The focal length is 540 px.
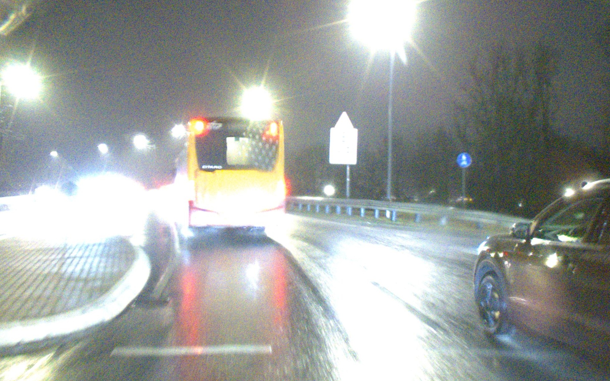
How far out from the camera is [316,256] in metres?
11.2

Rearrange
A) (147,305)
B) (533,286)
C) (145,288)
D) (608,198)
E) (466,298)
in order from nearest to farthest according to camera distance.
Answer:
(608,198)
(533,286)
(147,305)
(466,298)
(145,288)

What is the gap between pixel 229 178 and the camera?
13215 millimetres

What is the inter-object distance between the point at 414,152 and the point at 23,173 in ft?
223

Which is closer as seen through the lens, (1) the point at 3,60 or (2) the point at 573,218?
(2) the point at 573,218

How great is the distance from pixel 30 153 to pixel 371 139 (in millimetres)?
20847

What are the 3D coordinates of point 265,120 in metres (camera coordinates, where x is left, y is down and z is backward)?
(0.98, -1.68, -13.41)

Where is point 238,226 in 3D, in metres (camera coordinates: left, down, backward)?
(1.67, 0.85, -13.35)

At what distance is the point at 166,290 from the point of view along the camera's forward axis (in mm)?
7689

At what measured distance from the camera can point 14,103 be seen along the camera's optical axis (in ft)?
19.1

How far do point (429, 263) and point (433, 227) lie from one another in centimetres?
637

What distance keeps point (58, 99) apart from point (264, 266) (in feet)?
26.2

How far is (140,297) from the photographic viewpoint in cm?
701

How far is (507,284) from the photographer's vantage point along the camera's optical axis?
5335 millimetres

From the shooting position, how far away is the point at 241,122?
1334 cm

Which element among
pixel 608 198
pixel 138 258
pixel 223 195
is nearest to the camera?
pixel 608 198

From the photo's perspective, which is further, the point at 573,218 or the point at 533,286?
the point at 533,286

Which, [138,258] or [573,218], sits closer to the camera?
[573,218]

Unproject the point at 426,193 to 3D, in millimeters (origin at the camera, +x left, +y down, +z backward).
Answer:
(-15921, 416, -70163)

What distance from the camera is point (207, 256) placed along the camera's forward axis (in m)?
12.9

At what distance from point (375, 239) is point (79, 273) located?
26.1 feet

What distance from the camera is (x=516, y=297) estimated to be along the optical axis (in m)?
5.06

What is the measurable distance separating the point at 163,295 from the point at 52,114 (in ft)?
9.04
